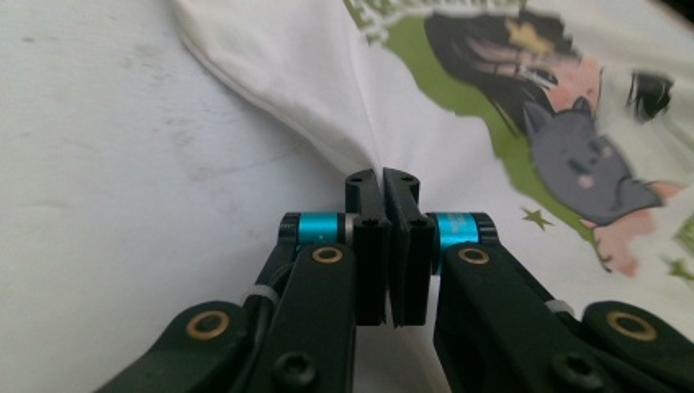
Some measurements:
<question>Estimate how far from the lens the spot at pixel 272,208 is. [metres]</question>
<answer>0.122 m</answer>
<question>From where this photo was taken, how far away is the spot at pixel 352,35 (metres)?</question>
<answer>0.182 m</answer>
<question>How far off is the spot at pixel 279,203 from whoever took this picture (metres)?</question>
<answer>0.124 m</answer>
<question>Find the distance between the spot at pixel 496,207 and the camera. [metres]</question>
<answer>0.143 m</answer>
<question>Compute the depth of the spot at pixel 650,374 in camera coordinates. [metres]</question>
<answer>0.051 m</answer>
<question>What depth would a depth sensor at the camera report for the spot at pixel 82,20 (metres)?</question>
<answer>0.148 m</answer>
